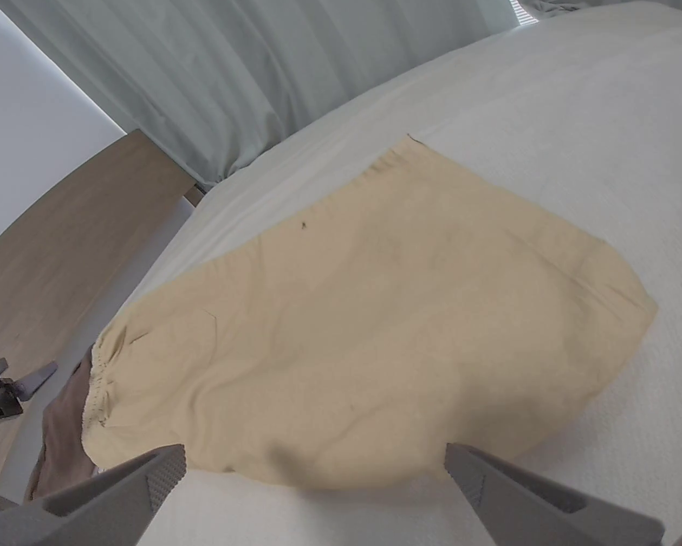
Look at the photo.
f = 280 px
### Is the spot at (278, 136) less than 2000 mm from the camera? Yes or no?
yes

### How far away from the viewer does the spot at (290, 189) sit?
The depth is 493 mm.

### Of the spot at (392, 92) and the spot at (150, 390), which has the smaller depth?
The spot at (150, 390) is nearer.

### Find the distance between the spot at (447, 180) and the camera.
205 mm.

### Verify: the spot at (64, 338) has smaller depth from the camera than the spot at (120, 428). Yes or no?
no

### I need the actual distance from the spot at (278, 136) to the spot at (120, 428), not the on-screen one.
approx 1127 mm

